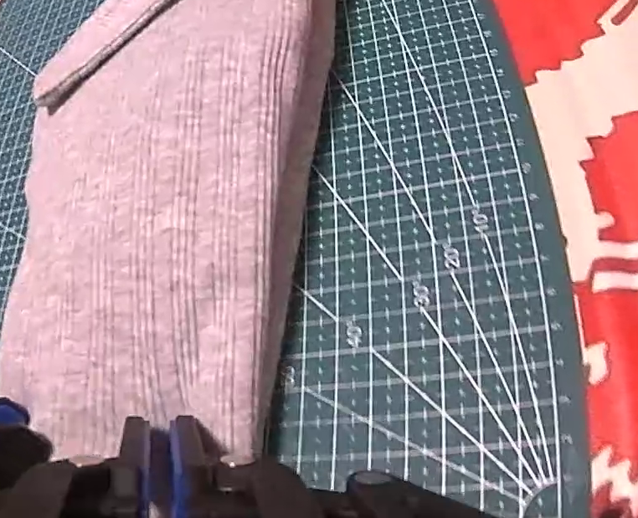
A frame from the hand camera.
Input: From the camera, how far is the surface at (242,261), in cm? Leave out the unit.
Output: 17.0
Input: Taking the surface at (387,508) as the closer one, how much farther is the surface at (591,264), in cm? Leave out the unit.
Output: 8.5
Input: Tell me the distance from the viewpoint to the surface at (223,46). [cm] Leave out the unit.
Output: 19.4
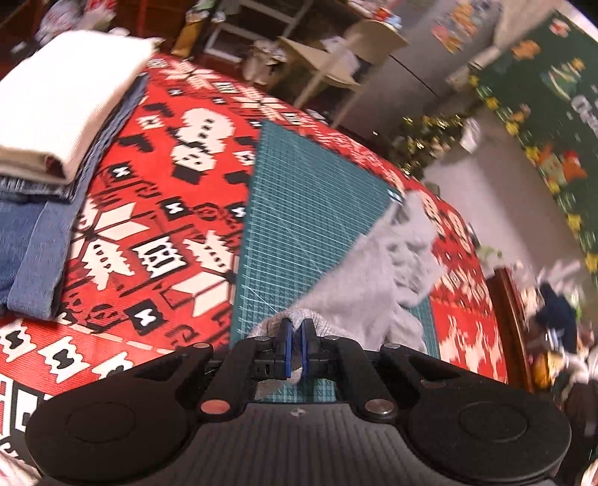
Input: From the camera, how far is the surface at (240,37), in cm? Leave out the unit.
Output: 134.2
Input: Taking the surface at (264,270) as the closer one, how much farther is the surface at (492,148), in cm? Leave out the unit.
Output: 92.9
Input: Tell me the distance from the viewpoint to the surface at (286,94). [cm] Leave out the unit.
Output: 140.0
